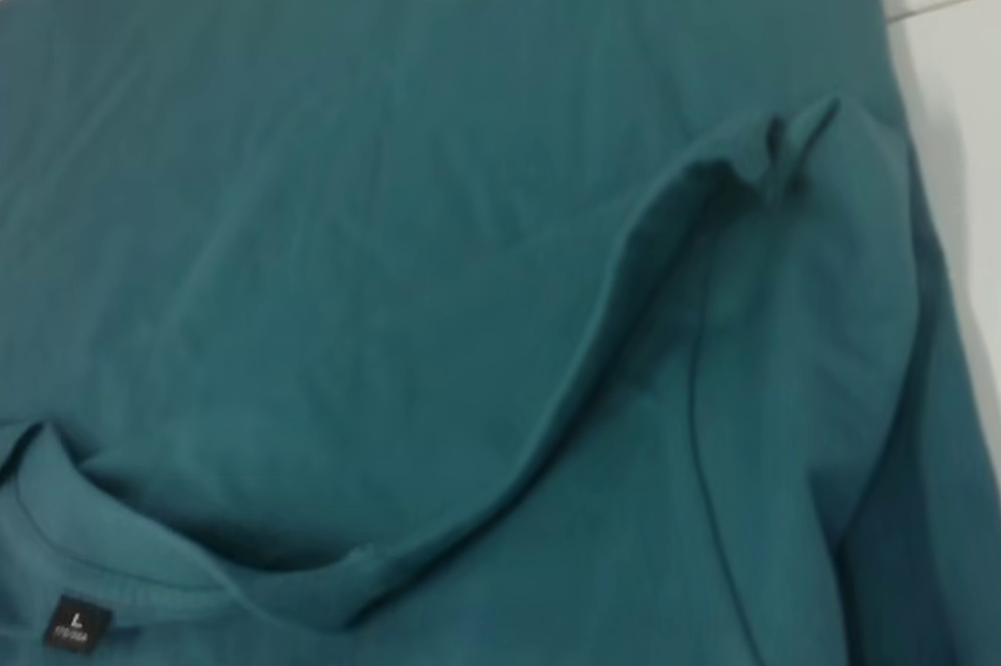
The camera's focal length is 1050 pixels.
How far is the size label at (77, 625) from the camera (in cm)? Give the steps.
True size ≈ 1.4 cm
Opposite edges: (70, 650), (85, 603)
Size in the image = √((85 - 70)² + (650 - 603)²) = 49 px
Distance from the camera = focal length · true size / size in the image = 1050 · 1.4 / 49 = 30.0 cm
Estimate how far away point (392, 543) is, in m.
0.274
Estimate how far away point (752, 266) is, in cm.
26.9
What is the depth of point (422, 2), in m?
0.389
